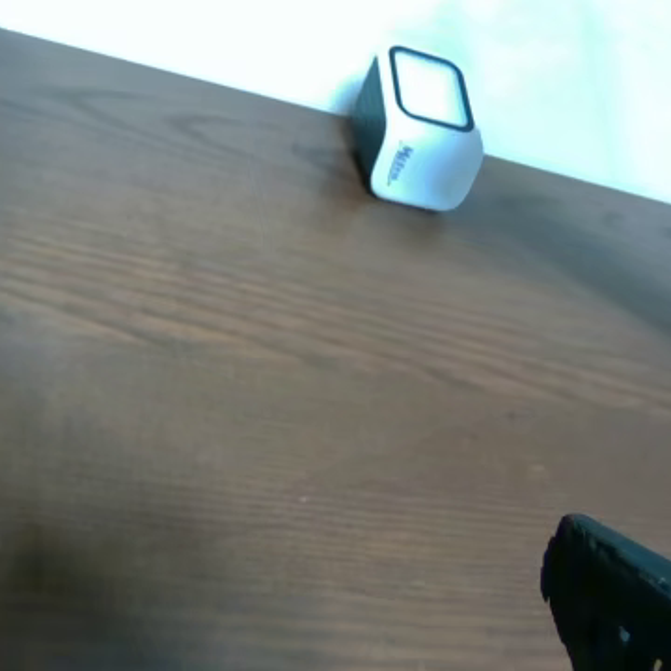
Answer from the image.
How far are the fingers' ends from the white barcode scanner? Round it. Roughly 17 inches.
